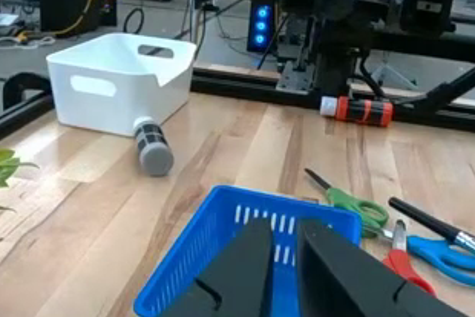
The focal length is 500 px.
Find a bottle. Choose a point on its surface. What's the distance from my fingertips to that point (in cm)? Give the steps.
Where the fingertips would meet: pixel (286, 237), depth: about 11.0 cm
Bottle: pixel (366, 112), depth: about 70.8 cm
Ahead = object depth - fingertip depth = 70.8 - 11.0 = 59.8 cm
Right of the fingertips: about 17.0 cm
Down from the fingertips: about -7.3 cm
Total distance = sqrt(ahead^2 + right^2 + down^2) = sqrt(59.8^2 + 17.0^2 + (-7.3)^2) = 62.6 cm
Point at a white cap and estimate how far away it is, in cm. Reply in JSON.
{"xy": [330, 101], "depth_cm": 71.5}
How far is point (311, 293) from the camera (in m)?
0.093
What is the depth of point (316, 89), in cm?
74.8
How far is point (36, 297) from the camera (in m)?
0.339
